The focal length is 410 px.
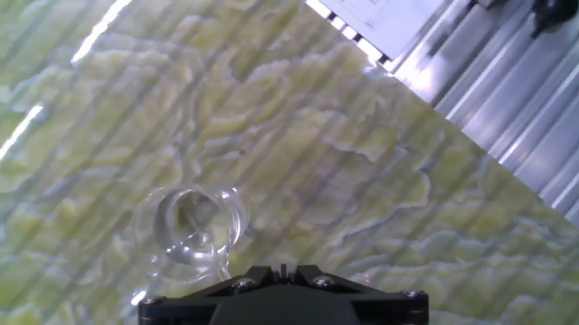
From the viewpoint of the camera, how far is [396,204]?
1.609 feet

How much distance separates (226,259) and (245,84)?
21.6cm

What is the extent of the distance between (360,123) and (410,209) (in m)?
0.120

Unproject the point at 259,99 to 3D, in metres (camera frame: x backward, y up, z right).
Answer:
(-0.498, 0.072, -0.040)

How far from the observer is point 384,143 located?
49.1 centimetres

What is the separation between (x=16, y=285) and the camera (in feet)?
1.691

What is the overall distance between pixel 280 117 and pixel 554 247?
1.173ft

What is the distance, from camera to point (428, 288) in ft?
1.604

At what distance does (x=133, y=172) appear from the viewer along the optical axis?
507 millimetres

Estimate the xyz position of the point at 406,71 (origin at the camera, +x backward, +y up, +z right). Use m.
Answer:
(-0.492, 0.105, 0.138)

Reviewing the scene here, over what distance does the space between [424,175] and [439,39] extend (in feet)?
0.539

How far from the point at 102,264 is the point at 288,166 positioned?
0.856ft

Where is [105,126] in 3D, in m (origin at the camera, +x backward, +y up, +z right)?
(-0.508, 0.040, -0.231)

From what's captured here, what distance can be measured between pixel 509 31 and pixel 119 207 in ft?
1.698

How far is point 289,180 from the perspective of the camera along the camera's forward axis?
49.7 centimetres

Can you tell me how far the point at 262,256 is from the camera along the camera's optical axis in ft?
1.636

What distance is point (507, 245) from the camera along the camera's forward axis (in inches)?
19.05

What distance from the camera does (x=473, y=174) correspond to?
19.14 inches
